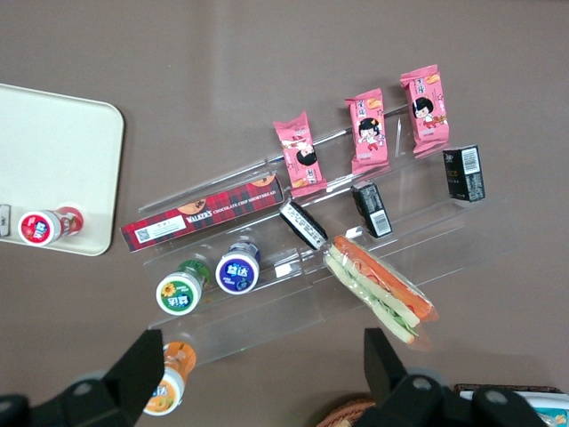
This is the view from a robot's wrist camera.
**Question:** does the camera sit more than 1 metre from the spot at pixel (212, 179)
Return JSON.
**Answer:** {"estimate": false}

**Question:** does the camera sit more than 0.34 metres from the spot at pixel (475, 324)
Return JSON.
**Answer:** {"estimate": true}

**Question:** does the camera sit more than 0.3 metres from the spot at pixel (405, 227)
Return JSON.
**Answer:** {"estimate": true}

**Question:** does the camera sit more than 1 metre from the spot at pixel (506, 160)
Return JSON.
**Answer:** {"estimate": false}

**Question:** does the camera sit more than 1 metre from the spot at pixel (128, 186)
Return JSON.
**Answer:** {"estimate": false}

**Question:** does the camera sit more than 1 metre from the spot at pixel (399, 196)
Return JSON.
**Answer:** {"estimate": false}

